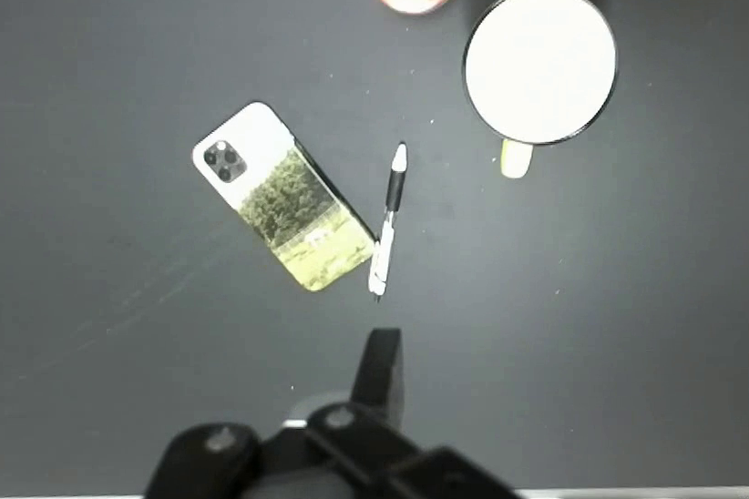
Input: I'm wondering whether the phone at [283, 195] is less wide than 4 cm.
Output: Nope.
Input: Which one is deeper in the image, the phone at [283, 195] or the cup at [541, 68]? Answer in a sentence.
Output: The farther one is the phone.
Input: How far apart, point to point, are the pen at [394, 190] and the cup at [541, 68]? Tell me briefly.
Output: Estimated: 16.8 cm.
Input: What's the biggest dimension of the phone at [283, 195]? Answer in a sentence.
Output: I make the phone at [283, 195] about 15.0 cm.
